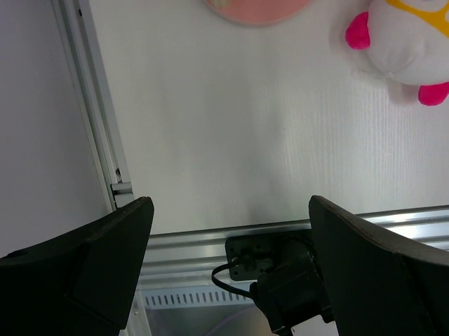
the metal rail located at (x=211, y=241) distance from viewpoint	41.9 centimetres
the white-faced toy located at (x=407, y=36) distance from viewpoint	27.1 centimetres
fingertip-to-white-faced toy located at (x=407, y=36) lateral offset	17.6 centimetres right
